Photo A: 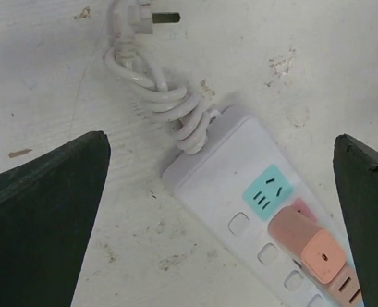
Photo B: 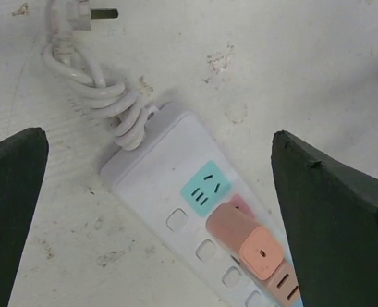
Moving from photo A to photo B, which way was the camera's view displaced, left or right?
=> right
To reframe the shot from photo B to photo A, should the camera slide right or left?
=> left
